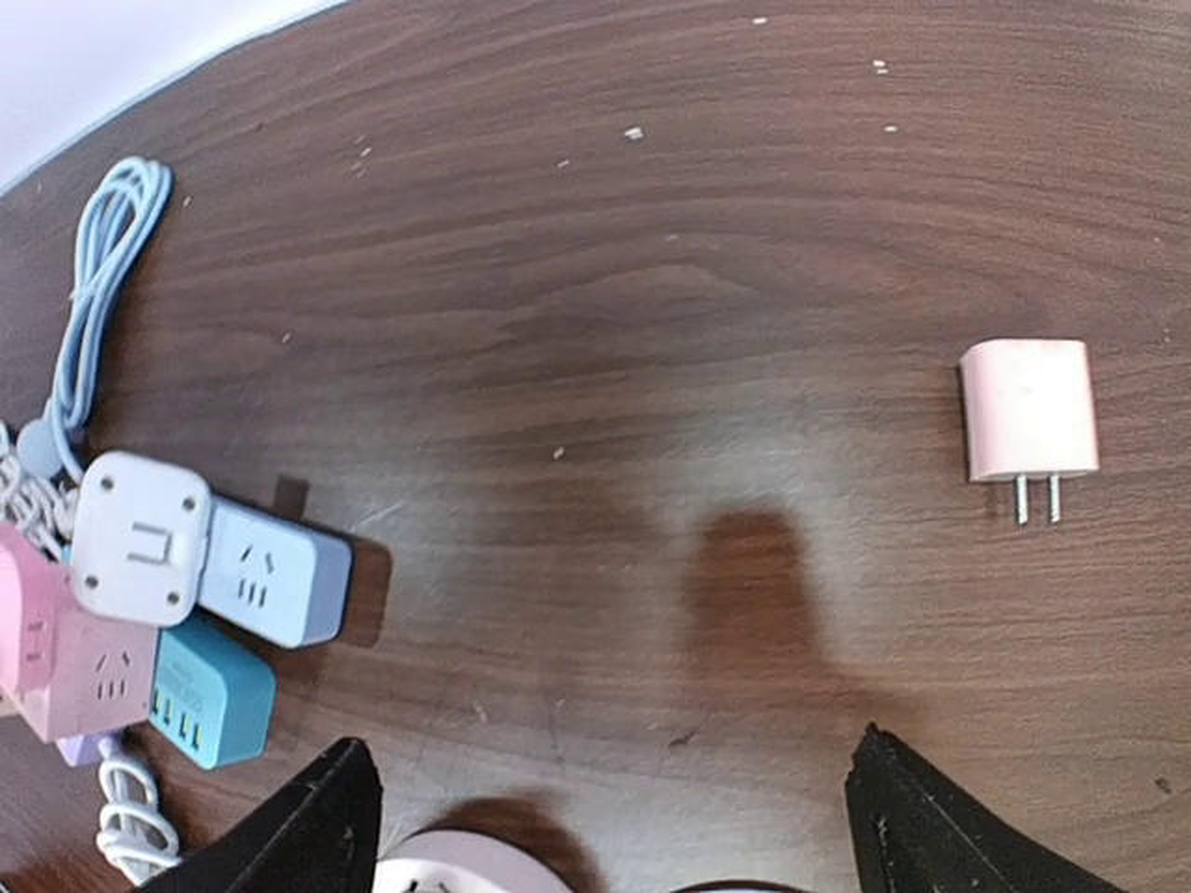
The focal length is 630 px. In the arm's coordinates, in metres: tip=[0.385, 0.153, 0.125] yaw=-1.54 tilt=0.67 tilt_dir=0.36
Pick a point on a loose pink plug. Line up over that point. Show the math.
Loose pink plug: at (1030, 413)
Where the gripper would land: (700, 673)
Offset right in the image ≈ 0.111 m
Offset up in the image ≈ 0.075 m
Image right, in the arm's axes = (cos(yaw), sin(yaw)) = (cos(-1.54), sin(-1.54)) = (0.031, -1.000)
Image up, in the arm's axes = (-sin(yaw), cos(yaw)) = (1.000, 0.031)
Move = offset right · image right + offset up · image up = 0.111 · (0.031, -1.000) + 0.075 · (1.000, 0.031) = (0.078, -0.109) m
Target = tip + move = (0.385, 0.153) + (0.078, -0.109) = (0.463, 0.044) m
Length of the move = √(0.078² + (-0.109)²) = 0.134 m
Lined up before moving (within 0.02 m)? 0.134 ≥ 0.02, so no
